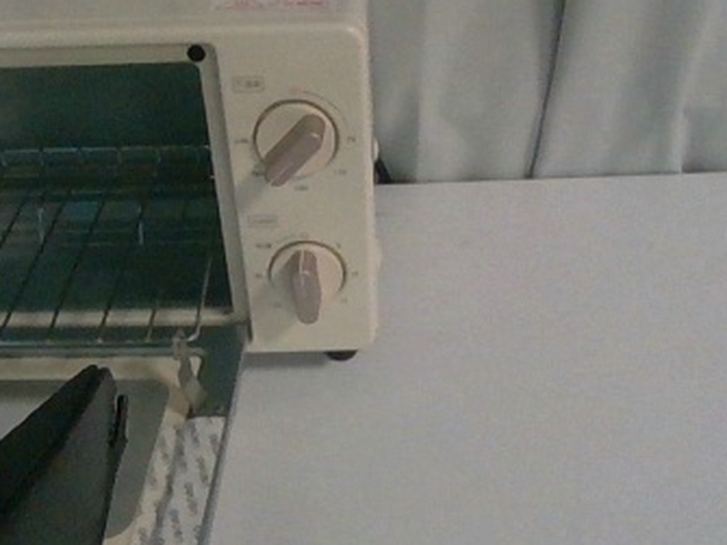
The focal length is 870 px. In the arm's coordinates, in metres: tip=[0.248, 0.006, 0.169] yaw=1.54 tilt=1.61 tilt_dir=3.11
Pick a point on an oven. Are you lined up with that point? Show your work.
Oven: pixel (296, 83)
Where the gripper would land, going straight down: below the picture
Error right in the picture ≈ -0.037 m
Error up in the picture ≈ 0.263 m
Picture right, in the arm's axes = (cos(yaw), sin(yaw)) = (cos(1.54), sin(1.54)) = (0.031, 1.000)
Picture up, in the arm's axes = (-sin(yaw), cos(yaw)) = (-1.000, 0.031)
Move = error right · picture right + error up · picture up = -0.037 · (0.031, 1.000) + 0.263 · (-1.000, 0.031) = (-0.264, -0.029) m
New position = tip + move = (0.248, 0.006) + (-0.264, -0.029) = (-0.016, -0.023) m
Distance to move = √((-0.264)² + (-0.029)²) = 0.266 m
Lined up (within 0.02 m)? 0.266 ≥ 0.02, so no
